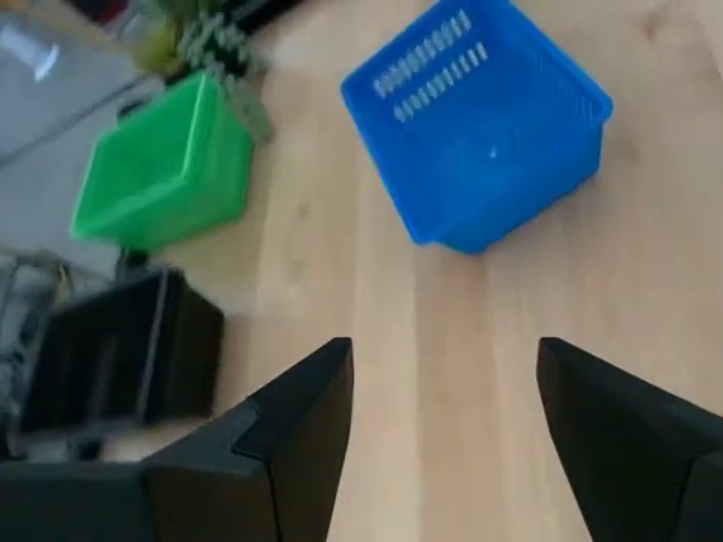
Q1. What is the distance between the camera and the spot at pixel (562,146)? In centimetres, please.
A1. Close to 21.7 centimetres.

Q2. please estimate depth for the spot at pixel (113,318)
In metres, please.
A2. The spot at pixel (113,318) sits about 0.439 metres away.

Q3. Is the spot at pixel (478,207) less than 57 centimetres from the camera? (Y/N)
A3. Y.

